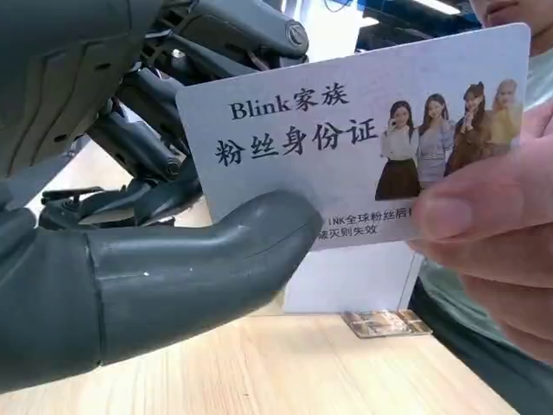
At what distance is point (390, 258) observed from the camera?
0.531 metres

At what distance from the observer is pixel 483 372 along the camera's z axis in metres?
0.589

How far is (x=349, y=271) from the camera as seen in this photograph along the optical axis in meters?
0.515

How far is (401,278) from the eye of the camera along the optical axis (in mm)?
550

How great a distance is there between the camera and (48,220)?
55.8 centimetres

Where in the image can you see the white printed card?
(345, 130)

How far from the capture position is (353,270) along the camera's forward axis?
516 mm

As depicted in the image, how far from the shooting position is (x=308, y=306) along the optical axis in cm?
51.1
